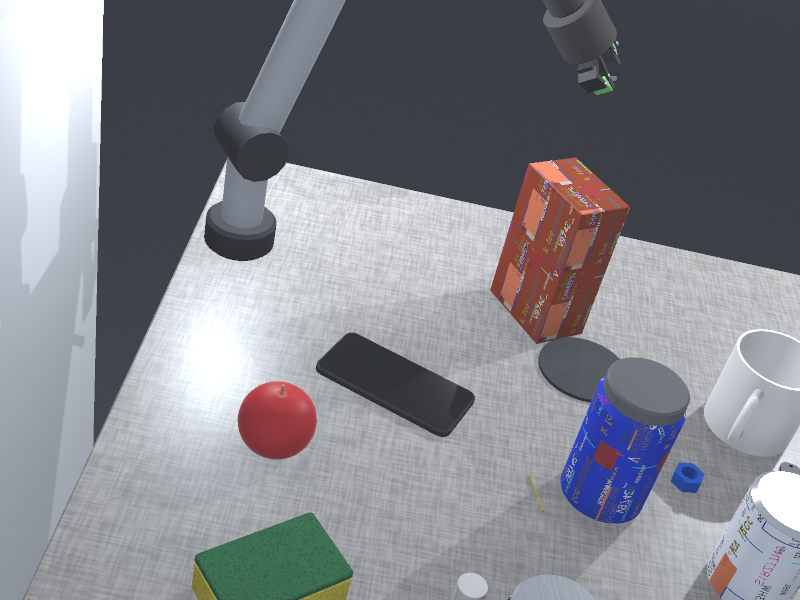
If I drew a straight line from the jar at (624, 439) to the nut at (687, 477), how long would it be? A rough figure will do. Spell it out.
one hundred sixty-nine millimetres
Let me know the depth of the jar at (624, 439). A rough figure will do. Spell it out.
nine hundred two millimetres
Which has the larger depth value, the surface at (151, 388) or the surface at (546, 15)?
the surface at (546, 15)
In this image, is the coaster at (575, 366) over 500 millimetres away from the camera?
yes
